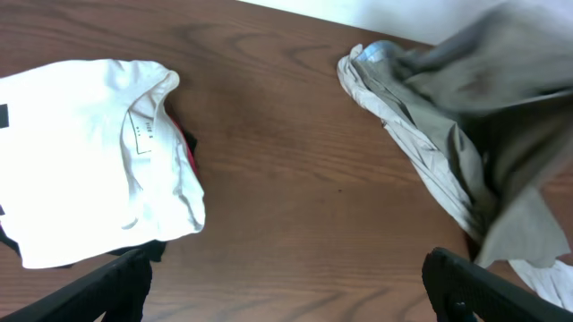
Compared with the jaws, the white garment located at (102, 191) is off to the left.
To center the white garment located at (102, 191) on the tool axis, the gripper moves 18 centimetres to the left and 8 centimetres down.
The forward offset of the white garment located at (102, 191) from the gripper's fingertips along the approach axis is 17 centimetres.
